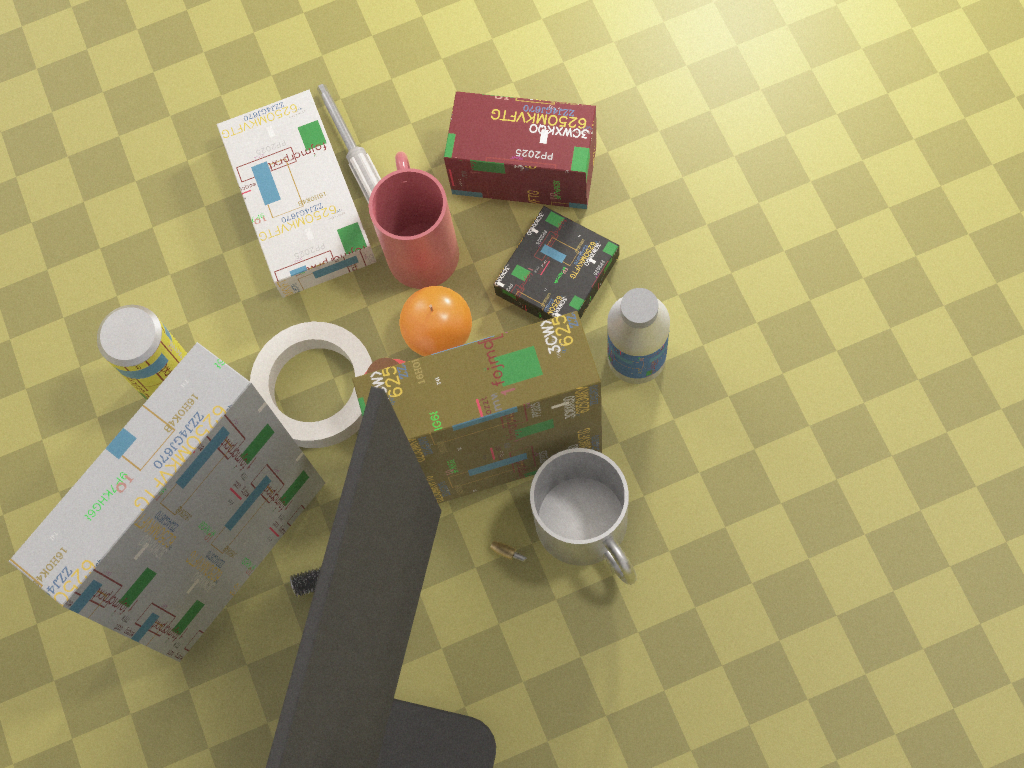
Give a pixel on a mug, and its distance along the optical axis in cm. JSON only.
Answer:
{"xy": [412, 214], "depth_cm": 131.0}

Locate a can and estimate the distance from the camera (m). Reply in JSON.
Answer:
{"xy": [139, 347], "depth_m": 1.169}

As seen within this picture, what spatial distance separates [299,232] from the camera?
4.260 ft

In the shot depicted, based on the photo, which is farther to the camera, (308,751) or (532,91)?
(532,91)

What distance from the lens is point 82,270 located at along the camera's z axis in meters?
1.34

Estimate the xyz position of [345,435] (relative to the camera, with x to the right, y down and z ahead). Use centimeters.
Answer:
(-14.4, 4.5, 126.5)

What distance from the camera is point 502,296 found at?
1301 millimetres

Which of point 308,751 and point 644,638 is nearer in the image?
point 308,751

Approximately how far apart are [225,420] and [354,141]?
43.3 cm

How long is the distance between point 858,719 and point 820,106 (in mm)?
552

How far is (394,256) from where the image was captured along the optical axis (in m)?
1.25

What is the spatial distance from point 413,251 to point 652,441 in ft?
0.85

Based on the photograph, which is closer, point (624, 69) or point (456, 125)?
point (456, 125)

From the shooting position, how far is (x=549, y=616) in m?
1.22

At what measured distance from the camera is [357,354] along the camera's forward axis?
50.11 inches

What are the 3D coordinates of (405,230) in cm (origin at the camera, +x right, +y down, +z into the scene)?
(-9.7, -13.9, 132.9)

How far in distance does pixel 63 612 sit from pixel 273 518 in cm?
20.6

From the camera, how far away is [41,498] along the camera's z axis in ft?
4.18

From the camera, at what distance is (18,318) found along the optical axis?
1330 mm
